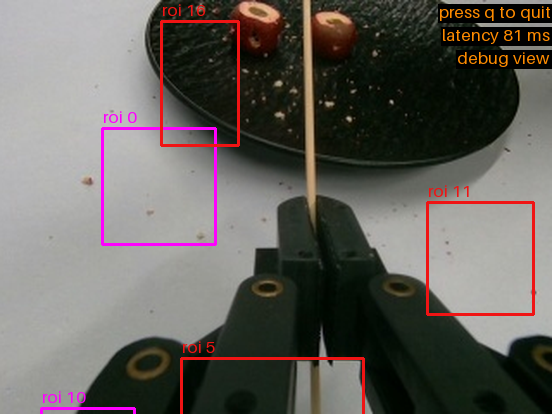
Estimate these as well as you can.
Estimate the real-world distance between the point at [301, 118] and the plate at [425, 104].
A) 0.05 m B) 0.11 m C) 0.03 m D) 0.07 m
D
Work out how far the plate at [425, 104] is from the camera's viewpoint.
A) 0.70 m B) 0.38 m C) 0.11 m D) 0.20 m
D
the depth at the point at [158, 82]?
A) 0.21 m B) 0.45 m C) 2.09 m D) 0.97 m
A
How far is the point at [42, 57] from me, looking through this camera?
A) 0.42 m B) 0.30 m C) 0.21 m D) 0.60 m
C
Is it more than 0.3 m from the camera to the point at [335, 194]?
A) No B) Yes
A
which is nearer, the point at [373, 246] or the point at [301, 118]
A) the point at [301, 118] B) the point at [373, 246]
B
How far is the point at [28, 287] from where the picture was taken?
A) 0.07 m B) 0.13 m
B
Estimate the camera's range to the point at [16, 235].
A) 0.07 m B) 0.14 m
B
